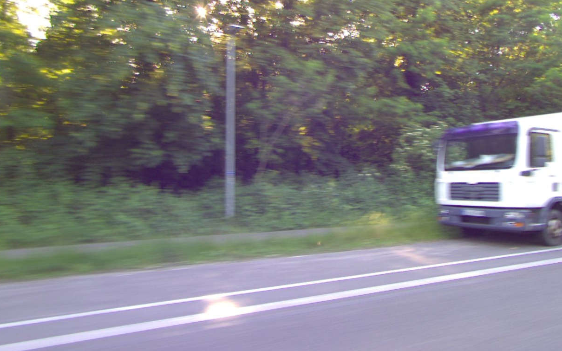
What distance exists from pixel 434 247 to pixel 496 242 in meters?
1.67

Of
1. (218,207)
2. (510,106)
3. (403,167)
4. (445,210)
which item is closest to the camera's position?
(445,210)

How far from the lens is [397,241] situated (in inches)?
386

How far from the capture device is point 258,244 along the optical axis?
8895mm

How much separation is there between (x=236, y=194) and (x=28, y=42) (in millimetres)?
7875

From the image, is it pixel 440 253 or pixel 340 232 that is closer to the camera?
pixel 440 253

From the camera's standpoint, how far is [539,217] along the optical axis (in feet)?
31.0

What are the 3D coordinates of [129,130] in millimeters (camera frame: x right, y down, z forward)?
(-4853, -1405, 14702)

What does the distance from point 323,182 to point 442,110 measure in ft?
30.3

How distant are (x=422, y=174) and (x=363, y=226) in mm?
7990

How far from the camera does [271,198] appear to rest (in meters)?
13.4

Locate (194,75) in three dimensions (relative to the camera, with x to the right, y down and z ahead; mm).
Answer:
(-2470, -2769, 13090)

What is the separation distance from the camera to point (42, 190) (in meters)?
11.8

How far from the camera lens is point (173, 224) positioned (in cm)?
1150

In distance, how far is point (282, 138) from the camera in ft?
51.5

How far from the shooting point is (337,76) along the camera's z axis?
589 inches

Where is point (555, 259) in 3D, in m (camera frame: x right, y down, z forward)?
(4.62, 1.36, 7.67)

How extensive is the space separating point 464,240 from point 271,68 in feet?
33.8

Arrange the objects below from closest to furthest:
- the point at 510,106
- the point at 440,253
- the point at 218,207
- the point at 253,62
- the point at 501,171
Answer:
the point at 440,253
the point at 501,171
the point at 218,207
the point at 253,62
the point at 510,106

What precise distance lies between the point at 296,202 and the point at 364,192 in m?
2.87

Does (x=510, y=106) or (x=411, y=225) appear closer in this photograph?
(x=411, y=225)

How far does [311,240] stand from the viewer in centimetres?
947

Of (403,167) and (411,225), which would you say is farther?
(403,167)
